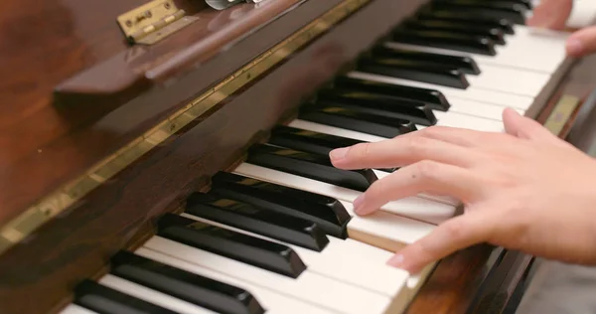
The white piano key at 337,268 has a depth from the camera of 53 centimetres.
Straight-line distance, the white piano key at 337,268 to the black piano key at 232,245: 6 centimetres.
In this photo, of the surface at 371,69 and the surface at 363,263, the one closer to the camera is the surface at 363,263.
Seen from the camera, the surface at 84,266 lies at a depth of 53 centimetres.
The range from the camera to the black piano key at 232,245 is 55 centimetres.
